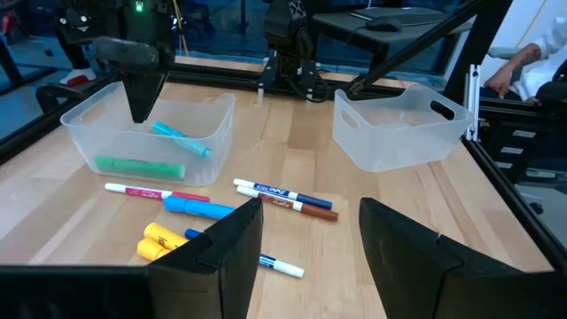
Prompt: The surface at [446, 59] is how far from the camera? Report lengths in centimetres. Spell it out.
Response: three hundred three centimetres

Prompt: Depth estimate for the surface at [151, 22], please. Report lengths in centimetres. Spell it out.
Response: thirty-two centimetres

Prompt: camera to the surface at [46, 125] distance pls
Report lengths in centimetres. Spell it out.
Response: forty-six centimetres

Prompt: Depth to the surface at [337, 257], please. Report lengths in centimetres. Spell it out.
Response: thirty-two centimetres

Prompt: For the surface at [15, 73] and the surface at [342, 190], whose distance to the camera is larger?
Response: the surface at [15, 73]

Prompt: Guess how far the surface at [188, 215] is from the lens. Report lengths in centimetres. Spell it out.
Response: thirty-five centimetres

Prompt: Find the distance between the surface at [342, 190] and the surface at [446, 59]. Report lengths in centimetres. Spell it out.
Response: three hundred twenty-nine centimetres

